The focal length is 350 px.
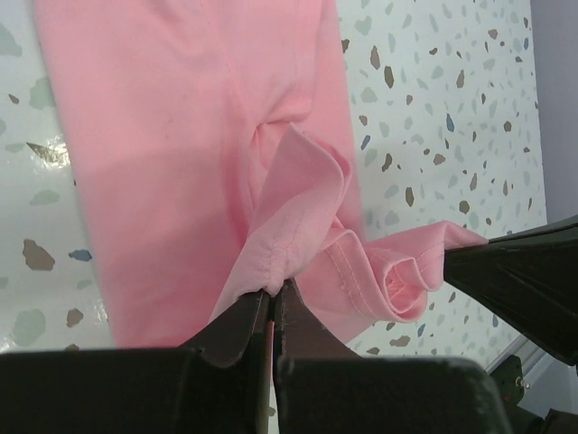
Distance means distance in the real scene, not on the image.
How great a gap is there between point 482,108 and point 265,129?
30.0 centimetres

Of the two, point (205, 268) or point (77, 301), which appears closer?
point (77, 301)

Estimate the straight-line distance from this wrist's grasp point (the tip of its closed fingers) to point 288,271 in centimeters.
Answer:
2.3

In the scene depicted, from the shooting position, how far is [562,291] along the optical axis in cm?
17.3

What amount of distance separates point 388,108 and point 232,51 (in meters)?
0.161

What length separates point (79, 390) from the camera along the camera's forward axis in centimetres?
3.1

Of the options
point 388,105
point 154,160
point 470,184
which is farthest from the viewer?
point 470,184

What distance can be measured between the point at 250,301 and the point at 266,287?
11 mm

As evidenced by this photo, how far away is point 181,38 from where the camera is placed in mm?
231

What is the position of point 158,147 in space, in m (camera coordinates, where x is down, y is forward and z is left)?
(-0.047, 0.229, 0.089)

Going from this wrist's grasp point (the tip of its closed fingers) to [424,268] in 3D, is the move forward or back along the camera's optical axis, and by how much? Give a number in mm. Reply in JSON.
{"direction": "forward", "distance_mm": 31}

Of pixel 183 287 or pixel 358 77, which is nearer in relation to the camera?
pixel 183 287

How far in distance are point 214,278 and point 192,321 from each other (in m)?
0.033

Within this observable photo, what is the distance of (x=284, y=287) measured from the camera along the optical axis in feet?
0.391

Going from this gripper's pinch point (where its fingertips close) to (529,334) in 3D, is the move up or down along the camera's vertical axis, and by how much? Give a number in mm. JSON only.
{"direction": "down", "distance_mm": 35}

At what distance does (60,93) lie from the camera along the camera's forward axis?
198mm

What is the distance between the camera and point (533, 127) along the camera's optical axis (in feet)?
1.603

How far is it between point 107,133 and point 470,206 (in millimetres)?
387

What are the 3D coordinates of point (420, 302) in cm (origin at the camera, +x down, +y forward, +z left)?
(4.4, 18.6, -6.6)

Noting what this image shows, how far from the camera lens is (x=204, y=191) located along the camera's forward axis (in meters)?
0.247

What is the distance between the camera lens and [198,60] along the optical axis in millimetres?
238

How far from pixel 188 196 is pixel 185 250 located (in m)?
0.037

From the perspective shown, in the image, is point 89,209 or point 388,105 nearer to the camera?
point 89,209

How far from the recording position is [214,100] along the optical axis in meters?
0.246

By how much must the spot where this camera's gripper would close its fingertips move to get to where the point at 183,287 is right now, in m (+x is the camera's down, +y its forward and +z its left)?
(0.022, 0.096, 0.069)

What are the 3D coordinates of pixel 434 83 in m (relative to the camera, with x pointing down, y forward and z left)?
(-0.144, 0.370, -0.148)

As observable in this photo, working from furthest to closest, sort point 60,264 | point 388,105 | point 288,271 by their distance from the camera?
point 388,105 > point 60,264 > point 288,271
